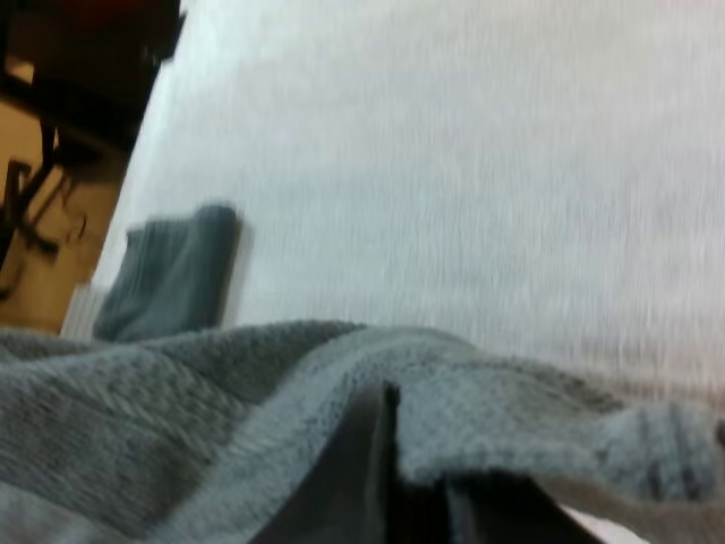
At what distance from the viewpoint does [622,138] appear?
432 millimetres

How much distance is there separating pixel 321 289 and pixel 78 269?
6.286 feet

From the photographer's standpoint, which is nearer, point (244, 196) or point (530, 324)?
point (530, 324)

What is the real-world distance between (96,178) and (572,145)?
7.089 ft

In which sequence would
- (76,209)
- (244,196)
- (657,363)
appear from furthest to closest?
1. (76,209)
2. (244,196)
3. (657,363)

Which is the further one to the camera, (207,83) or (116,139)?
(116,139)

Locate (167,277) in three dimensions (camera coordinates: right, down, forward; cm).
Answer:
(-19.1, -0.5, 65.1)

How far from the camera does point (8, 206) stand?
8.453 feet

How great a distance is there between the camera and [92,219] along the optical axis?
2.27 meters

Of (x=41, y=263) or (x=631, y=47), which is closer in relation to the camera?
(x=631, y=47)

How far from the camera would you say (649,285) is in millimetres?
392

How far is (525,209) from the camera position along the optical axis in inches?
18.05

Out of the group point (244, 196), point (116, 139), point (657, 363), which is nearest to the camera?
point (657, 363)

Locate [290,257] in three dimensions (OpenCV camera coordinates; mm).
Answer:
(-68, -21, 586)

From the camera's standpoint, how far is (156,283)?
65.6cm

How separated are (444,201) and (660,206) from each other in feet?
0.50

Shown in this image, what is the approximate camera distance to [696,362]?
365mm

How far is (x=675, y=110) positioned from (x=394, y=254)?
209mm

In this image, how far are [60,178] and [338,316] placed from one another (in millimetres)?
2288

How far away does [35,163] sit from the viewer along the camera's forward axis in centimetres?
265.5

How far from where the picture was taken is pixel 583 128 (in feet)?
1.48

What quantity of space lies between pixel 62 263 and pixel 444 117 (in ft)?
6.83

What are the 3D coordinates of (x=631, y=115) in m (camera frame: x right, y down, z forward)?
(0.162, -0.104, 0.433)
